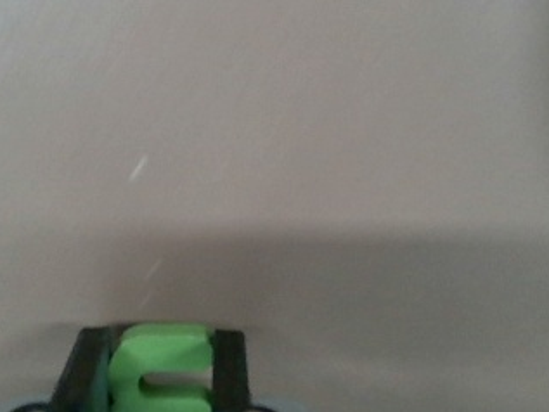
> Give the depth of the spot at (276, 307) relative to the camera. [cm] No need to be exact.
Roughly 17 cm from the viewpoint.
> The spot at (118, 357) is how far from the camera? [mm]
The camera is 153 mm from the spot at (118, 357).
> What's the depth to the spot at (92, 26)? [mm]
It's roughly 158 mm from the lens.
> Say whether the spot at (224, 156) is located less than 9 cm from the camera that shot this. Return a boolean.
false
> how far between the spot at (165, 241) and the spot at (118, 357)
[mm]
My estimate is 30 mm.
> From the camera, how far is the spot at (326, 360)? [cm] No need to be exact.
Looks like 18 cm.
